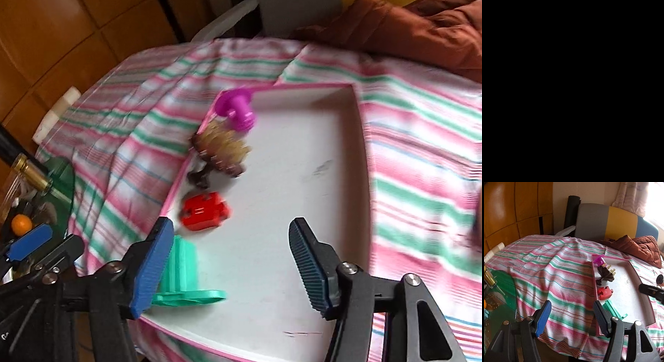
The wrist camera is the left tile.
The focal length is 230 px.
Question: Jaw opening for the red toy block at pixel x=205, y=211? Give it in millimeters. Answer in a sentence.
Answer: Width-wise, the red toy block at pixel x=205, y=211 comes in at 37 mm.

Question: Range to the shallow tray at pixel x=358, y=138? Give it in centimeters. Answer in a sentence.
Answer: The depth of the shallow tray at pixel x=358, y=138 is 22.5 cm.

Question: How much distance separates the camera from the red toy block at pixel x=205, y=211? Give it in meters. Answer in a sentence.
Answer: In this image, the depth of the red toy block at pixel x=205, y=211 is roughly 0.224 m.

